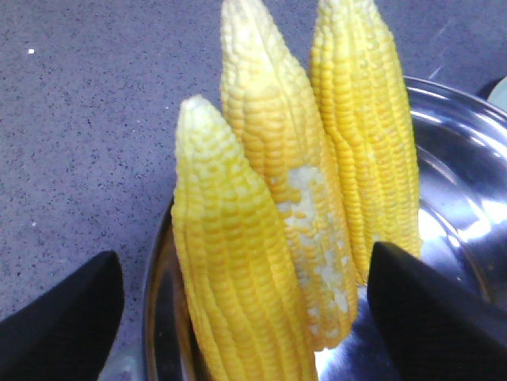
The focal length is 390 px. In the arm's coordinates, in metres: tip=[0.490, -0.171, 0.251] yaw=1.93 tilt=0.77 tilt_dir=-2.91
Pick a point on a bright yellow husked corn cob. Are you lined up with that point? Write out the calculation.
Bright yellow husked corn cob: pixel (358, 83)
Spot straight below the gripper: (233, 284)
Gap right in the picture ≈ 0.052 m
Gap up in the picture ≈ 0.084 m
Picture right, in the arm's axes = (cos(yaw), sin(yaw)) = (cos(1.93), sin(1.93)) = (-0.352, 0.936)
Picture up, in the arm's axes = (-sin(yaw), cos(yaw)) = (-0.936, -0.352)
Move = gap right × picture right + gap up × picture up = 0.052 × (-0.352, 0.936) + 0.084 × (-0.936, -0.352) = (-0.097, 0.019) m
New position = tip + move = (0.490, -0.171) + (-0.097, 0.019) = (0.393, -0.152) m
Distance to move = √((-0.097)² + 0.019²) = 0.099 m
Lined up (within 0.02 m)? 0.099 ≥ 0.02, so no
